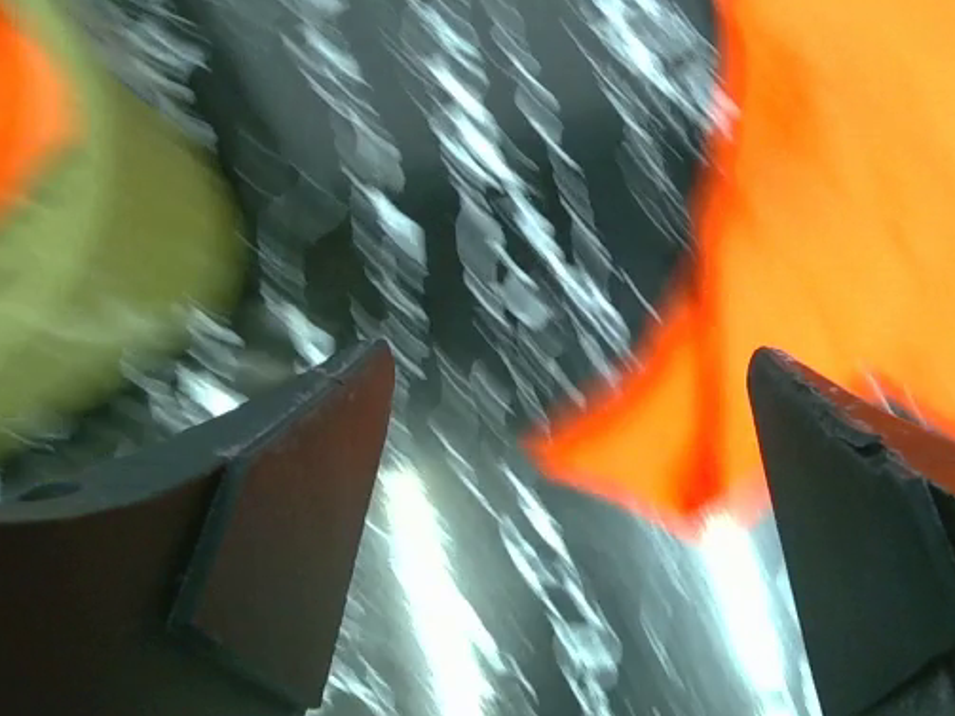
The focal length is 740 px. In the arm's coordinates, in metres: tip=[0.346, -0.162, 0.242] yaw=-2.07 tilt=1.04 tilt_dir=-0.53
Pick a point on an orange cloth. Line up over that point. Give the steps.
Orange cloth: pixel (942, 200)
Spot straight below the gripper: (547, 387)
Offset right in the image ≈ 0.211 m
Offset up in the image ≈ 0.102 m
Image right, in the arm's axes = (cos(yaw), sin(yaw)) = (cos(-2.07), sin(-2.07)) = (-0.479, -0.878)
Image up, in the arm's axes = (-sin(yaw), cos(yaw)) = (0.878, -0.479)
Move = offset right × image right + offset up × image up = 0.211 × (-0.479, -0.878) + 0.102 × (0.878, -0.479) = (-0.012, -0.234) m
Target = tip + move = (0.346, -0.162) + (-0.012, -0.234) = (0.334, -0.396) m
Distance to move = √((-0.012)² + (-0.234)²) = 0.234 m
Lined up before the move (within 0.02 m)? 0.234 ≥ 0.02, so no
